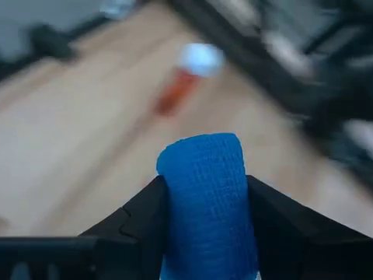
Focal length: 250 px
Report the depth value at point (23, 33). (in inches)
11.6 in
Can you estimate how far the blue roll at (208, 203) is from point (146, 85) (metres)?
0.281 m
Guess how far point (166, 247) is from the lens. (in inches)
3.5 in
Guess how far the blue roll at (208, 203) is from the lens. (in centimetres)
8.7 cm
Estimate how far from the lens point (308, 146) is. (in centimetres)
44.2 cm
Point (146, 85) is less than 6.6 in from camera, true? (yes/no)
no
